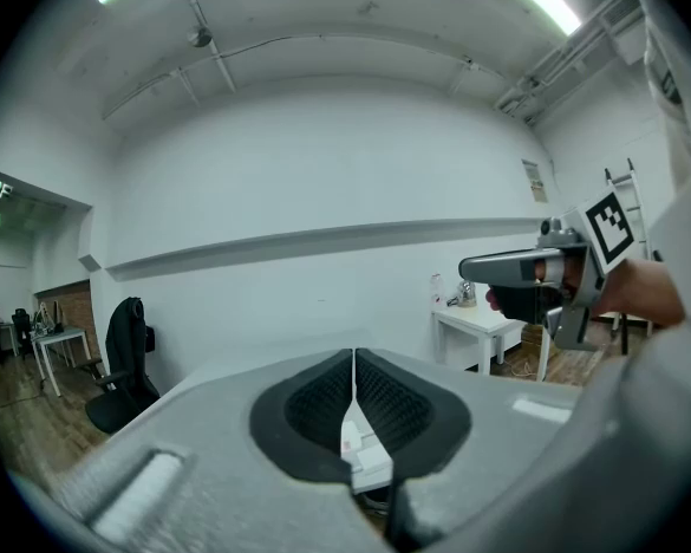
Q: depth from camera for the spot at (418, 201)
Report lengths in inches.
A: ~48.1 in.
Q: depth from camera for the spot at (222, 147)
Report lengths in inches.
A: ~43.7 in.
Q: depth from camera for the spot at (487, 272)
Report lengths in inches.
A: ~5.7 in.
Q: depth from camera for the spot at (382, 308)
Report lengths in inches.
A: ~53.4 in.
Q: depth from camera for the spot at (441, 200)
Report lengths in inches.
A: ~48.7 in.
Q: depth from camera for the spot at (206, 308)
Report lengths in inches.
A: ~50.3 in.
